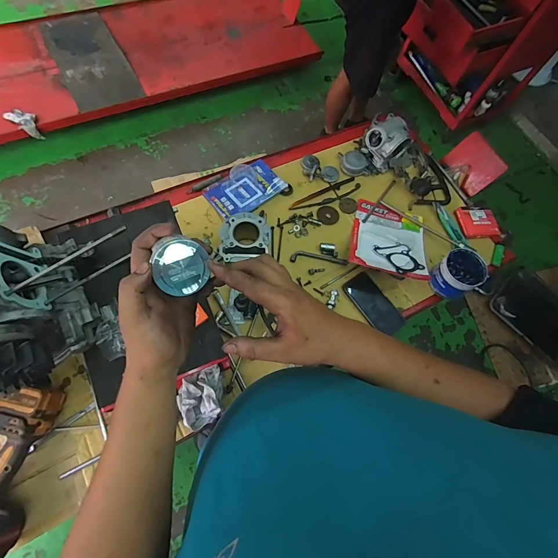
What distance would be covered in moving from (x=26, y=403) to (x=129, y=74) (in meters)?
1.770

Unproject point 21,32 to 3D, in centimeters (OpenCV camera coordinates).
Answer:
(-135.8, -130.0, 172.7)

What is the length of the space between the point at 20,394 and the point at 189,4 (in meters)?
2.392

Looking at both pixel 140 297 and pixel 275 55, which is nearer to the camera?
pixel 140 297

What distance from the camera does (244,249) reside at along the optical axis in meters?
0.759

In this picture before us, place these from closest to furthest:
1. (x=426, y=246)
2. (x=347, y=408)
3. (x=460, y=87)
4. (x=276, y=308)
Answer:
(x=347, y=408)
(x=276, y=308)
(x=426, y=246)
(x=460, y=87)

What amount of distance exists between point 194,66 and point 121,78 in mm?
390

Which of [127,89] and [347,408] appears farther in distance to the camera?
[127,89]

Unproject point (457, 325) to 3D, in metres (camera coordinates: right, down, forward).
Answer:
(0.868, 0.226, 1.589)

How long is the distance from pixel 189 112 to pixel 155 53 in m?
0.361

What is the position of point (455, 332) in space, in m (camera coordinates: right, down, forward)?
(0.848, 0.255, 1.573)

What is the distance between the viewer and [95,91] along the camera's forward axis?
5.475 ft

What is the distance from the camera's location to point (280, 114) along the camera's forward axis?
1.982 meters

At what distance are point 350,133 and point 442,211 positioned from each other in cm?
36.8

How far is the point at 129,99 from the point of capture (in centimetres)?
168.5

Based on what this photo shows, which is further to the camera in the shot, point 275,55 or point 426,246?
point 275,55

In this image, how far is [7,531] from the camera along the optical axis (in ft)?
1.881

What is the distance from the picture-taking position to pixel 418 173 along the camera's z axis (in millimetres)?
987

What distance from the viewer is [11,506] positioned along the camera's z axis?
0.593 meters

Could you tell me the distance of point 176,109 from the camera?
1821 mm

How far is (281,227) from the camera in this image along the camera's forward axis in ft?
2.911

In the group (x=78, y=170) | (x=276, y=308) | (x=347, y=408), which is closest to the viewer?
(x=347, y=408)

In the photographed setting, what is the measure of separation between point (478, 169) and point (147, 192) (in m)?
1.465
